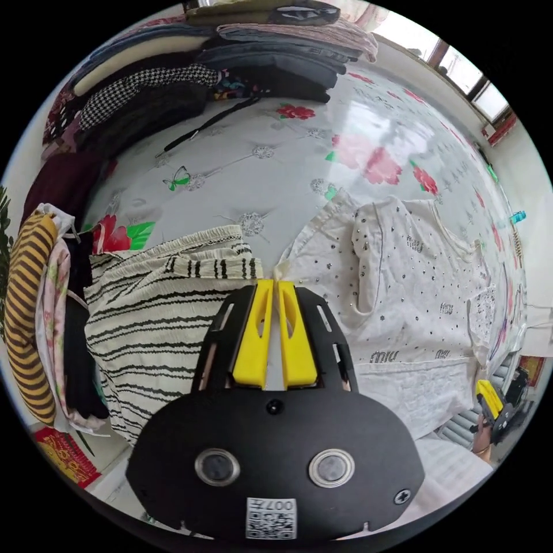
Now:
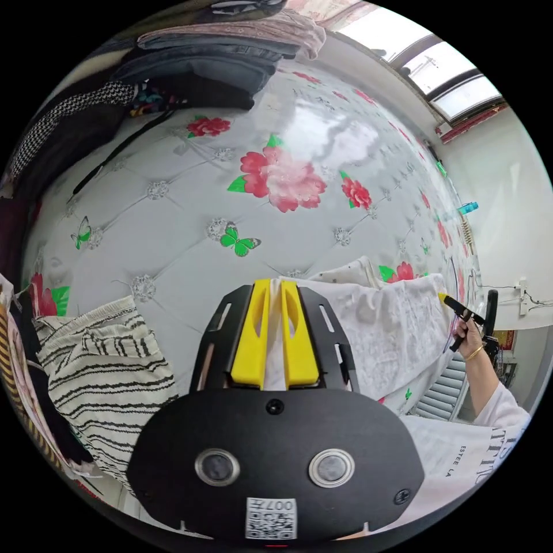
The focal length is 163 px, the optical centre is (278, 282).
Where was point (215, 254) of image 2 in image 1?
[320, 205]
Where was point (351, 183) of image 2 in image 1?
[419, 171]
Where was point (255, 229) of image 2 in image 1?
[351, 192]
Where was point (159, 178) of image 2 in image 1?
[263, 143]
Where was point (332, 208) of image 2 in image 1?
[408, 188]
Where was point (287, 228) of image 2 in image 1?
[376, 196]
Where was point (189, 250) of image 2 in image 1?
[298, 199]
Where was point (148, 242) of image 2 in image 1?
[257, 188]
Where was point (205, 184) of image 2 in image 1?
[305, 152]
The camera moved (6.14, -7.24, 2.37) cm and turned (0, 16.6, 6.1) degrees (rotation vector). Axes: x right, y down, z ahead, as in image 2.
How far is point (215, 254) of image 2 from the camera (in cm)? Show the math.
Same point in image 1: (320, 205)
Lens distortion: too large to triangulate
Estimated depth ≈ 18.4 cm
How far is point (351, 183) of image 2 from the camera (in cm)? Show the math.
Same point in image 1: (419, 171)
Lens distortion: too large to triangulate
Estimated depth ≈ 27.7 cm
